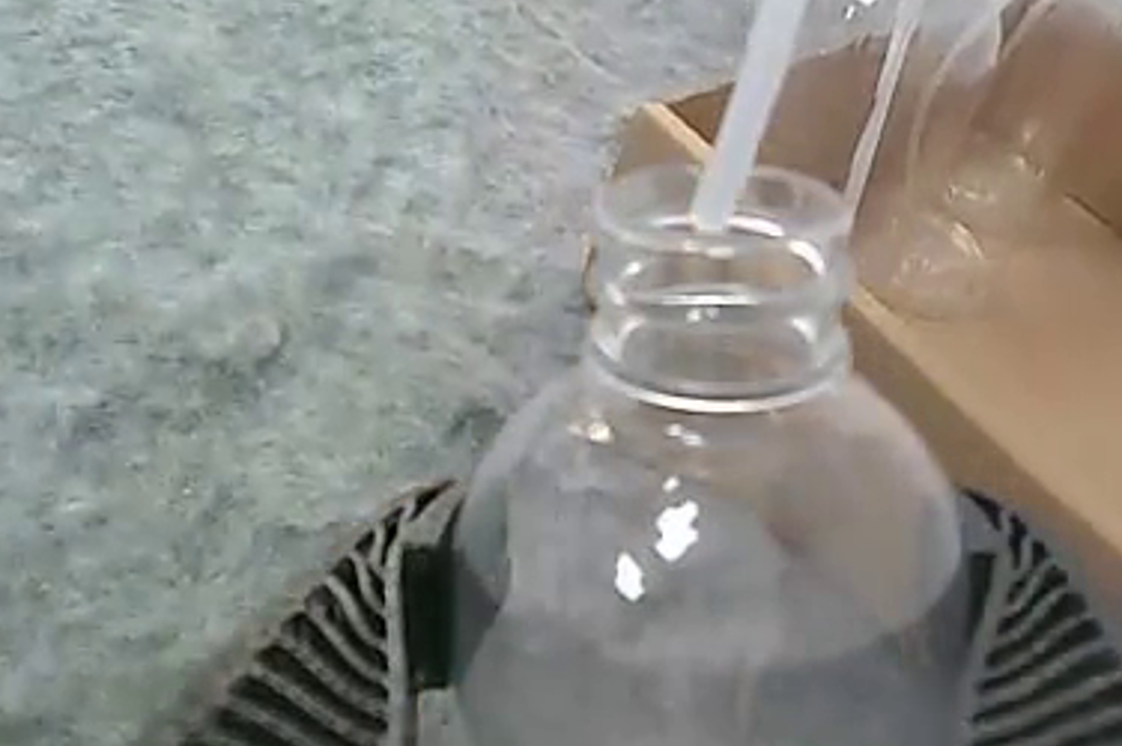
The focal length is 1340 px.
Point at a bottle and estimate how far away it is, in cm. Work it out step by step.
Pixel: (714, 595)
Endpoints: (454, 556), (961, 570)
Apparent span = √((961 - 454)² + (570 - 556)²) = 507 px
Actual span ≈ 4.3 cm
Depth = focal length · actual span / apparent span = 1340 · 4.3 / 507 = 11.4 cm
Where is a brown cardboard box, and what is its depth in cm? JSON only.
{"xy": [1072, 401], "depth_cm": 31.2}
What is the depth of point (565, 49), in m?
0.356
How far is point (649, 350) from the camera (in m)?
0.107
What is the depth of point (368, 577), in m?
0.111
